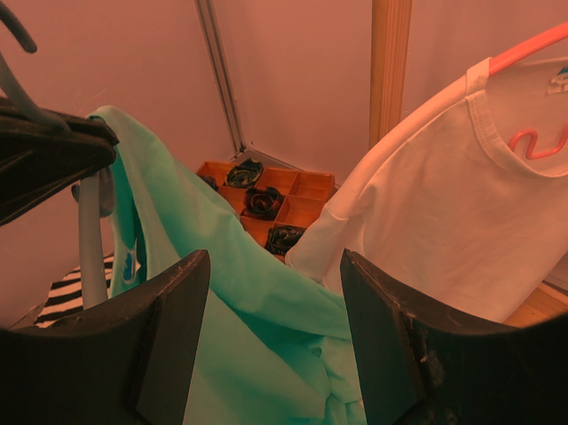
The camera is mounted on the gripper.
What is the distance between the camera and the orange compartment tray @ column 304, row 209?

It's roughly 0.791 m from the lens.

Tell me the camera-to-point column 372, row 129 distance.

Looks like 0.442 m.

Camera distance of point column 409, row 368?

Roughly 0.072 m.

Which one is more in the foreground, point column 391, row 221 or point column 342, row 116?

Closer: point column 391, row 221

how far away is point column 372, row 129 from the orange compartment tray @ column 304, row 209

They're about 0.367 m apart.

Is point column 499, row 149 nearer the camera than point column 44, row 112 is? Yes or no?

No

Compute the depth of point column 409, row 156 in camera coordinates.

I'd say 0.260 m.

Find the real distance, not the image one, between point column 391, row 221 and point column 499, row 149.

My estimate is 0.100 m.

